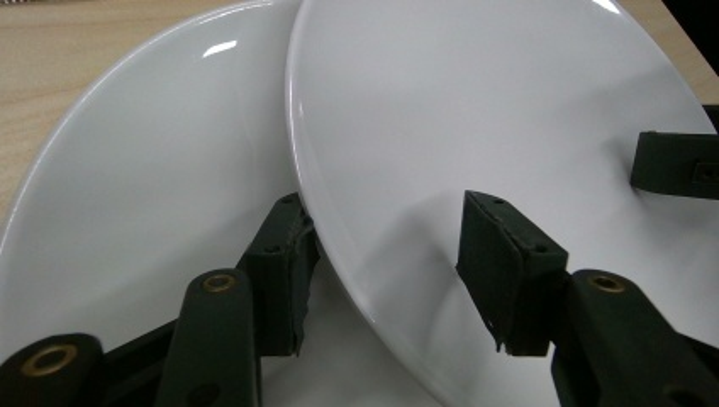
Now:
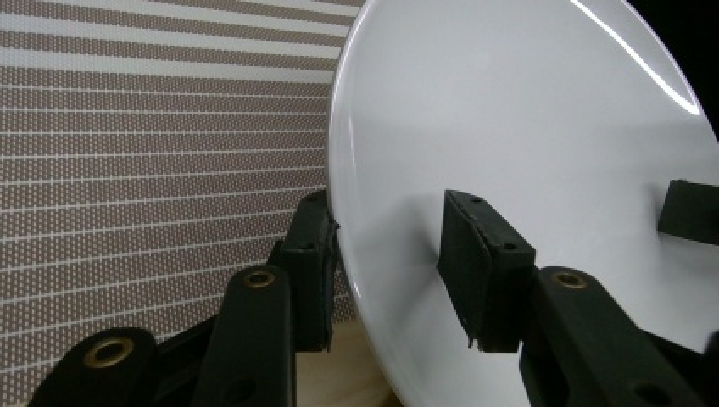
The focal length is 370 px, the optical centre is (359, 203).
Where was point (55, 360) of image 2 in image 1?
out of view
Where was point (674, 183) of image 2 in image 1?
moved
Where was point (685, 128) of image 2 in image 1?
moved
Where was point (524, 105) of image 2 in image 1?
out of view
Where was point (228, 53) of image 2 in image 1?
out of view
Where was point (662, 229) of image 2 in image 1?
moved
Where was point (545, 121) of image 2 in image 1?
out of view
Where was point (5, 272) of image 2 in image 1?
out of view
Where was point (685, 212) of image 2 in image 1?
moved
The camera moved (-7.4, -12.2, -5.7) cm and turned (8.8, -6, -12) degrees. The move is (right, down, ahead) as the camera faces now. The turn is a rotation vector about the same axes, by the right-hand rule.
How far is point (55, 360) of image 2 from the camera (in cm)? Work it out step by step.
Same point in image 1: out of view, so can't triangulate
Depth by eye ~ 14.3 cm
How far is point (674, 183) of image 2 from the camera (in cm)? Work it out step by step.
Same point in image 1: it moved, so can't triangulate
Depth by eye ~ 15.1 cm
